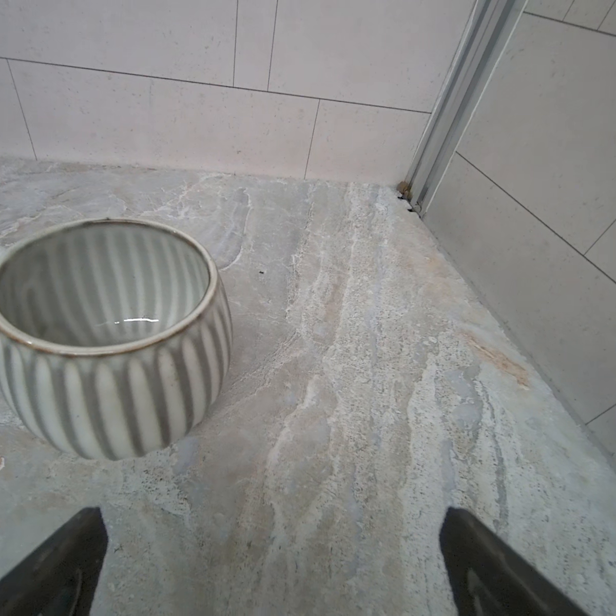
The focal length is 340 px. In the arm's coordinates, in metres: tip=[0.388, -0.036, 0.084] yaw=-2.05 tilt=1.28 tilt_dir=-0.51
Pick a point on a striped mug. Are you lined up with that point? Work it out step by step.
Striped mug: pixel (100, 309)
Where the gripper would land if lowered vertically: (244, 595)
Gap right in the image ~ -0.085 m
Gap up in the image ~ 0.107 m
Image right, in the arm's axes = (cos(yaw), sin(yaw)) = (cos(-2.05), sin(-2.05)) = (-0.461, -0.887)
Image up, in the arm's axes = (-sin(yaw), cos(yaw)) = (0.887, -0.461)
Move = gap right * image right + gap up * image up = -0.085 * (-0.461, -0.887) + 0.107 * (0.887, -0.461) = (0.134, 0.026) m
Target = tip + move = (0.388, -0.036) + (0.134, 0.026) = (0.522, -0.010) m
Length of the move = sqrt(0.134**2 + 0.026**2) = 0.136 m
Lined up (within 0.02 m)? 0.136 >= 0.02, so no
